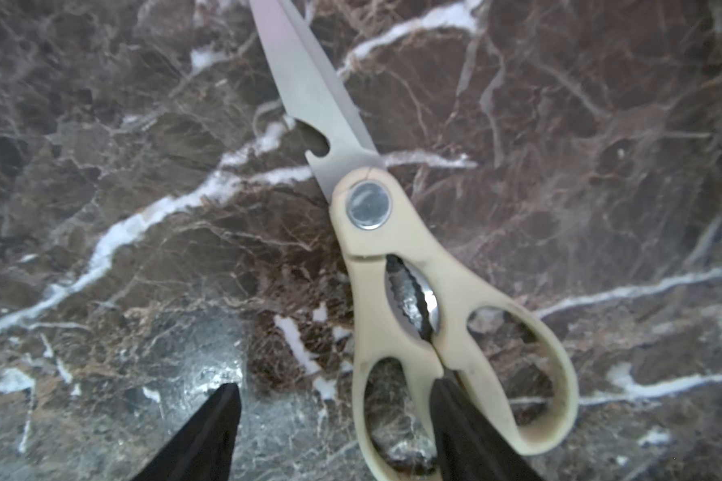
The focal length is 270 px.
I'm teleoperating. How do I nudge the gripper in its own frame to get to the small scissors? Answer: Right by 0.016 m; up by 0.052 m; forward by 0.021 m.
